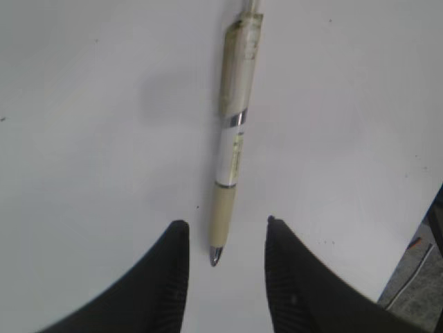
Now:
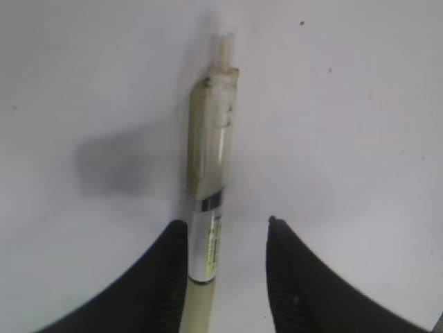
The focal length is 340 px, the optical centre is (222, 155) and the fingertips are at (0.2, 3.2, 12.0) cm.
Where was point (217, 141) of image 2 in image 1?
[244, 70]
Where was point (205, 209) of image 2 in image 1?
[233, 124]
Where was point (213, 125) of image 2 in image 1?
[242, 57]
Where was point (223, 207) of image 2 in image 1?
[245, 125]
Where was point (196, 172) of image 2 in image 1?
[226, 98]
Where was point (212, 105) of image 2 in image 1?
[242, 41]
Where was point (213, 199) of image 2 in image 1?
[238, 116]
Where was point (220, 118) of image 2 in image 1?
[247, 52]
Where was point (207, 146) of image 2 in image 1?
[236, 75]
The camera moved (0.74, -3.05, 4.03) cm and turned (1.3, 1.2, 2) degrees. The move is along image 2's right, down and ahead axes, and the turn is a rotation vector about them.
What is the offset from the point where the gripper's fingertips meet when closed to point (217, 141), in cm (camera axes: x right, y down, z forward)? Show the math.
Match in image 1: (244, 70)
Lens distortion: small
Corrected for the turn = (244, 70) rotated by (-1.3, -1.2, -2) degrees = (234, 78)
Parallax in y = 78 − 141 = -63 px
Pixels from centre = 78 − 155 = -77 px
Depth = (focal length × move down − pixels from centre × move ahead) ÷ parallax = (340 × (-3.05) − (-77) × 4.03) ÷ (-63) = (-1037 − (-310.31)) ÷ (-63) = -726.69 ÷ (-63) = 11.5 cm
Right of the camera = (x − centre x) × depth ÷ focal length = (217 − 222) × 11.5 ÷ 340 = -0.2 cm
Down from the camera = (y − centre y) × depth ÷ focal length = (141 − 155) × 11.5 ÷ 340 = -0.5 cm
Offset = (right, down, depth) − fingertips = (-0.2, -0.5, 11.5) − (0.2, 3.2, 12.0) = (-0.4, -3.7, -0.5) cm
Is that point where the fingertips would close? no
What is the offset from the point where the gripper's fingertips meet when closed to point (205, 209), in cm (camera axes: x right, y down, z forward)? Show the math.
Match in image 1: (233, 124)
Lens distortion: small
Corrected for the turn = (233, 124) rotated by (-1.3, -1.2, -2) degrees = (225, 132)
Parallax in y = 132 − 209 = -77 px
Pixels from centre = 132 − 155 = -23 px
Depth = (focal length × move down − pixels from centre × move ahead) ÷ parallax = (340 × (-3.05) − (-23) × 4.03) ÷ (-77) = (-1037 − (-92.69)) ÷ (-77) = -944.31 ÷ (-77) = 12.3 cm
Right of the camera = (x − centre x) × depth ÷ focal length = (205 − 222) × 12.3 ÷ 340 = -0.6 cm
Down from the camera = (y − centre y) × depth ÷ focal length = (209 − 155) × 12.3 ÷ 340 = 2.0 cm
Offset = (right, down, depth) − fingertips = (-0.6, 2.0, 12.3) − (0.2, 3.2, 12.0) = (-0.8, -1.2, 0.3) cm
Is that point where the fingertips would close? maybe
